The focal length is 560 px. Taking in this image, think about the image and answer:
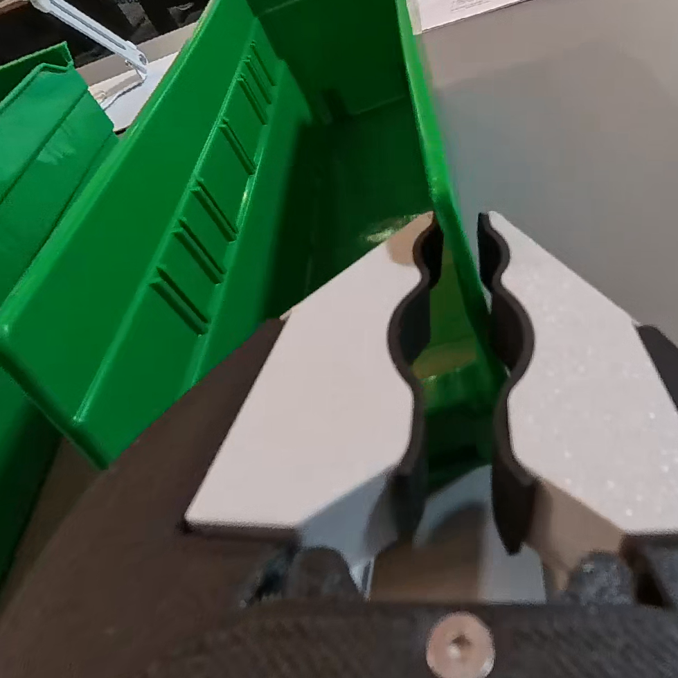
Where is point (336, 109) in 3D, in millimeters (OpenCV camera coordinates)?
(1, -151, 356)

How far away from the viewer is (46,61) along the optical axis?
34.9 cm

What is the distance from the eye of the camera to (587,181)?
22.9 cm

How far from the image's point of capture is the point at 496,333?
0.107 meters

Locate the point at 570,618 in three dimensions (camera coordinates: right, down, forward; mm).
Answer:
(22, 26, 52)

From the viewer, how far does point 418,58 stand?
15.4cm

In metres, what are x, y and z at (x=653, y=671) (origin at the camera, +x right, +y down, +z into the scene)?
(0.028, 0.029, 0.048)

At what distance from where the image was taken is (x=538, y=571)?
15.1cm

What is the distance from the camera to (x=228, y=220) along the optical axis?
0.719ft

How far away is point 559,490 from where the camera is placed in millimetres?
67

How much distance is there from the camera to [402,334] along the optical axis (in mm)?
98

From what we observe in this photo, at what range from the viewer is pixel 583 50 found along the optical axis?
29.8cm
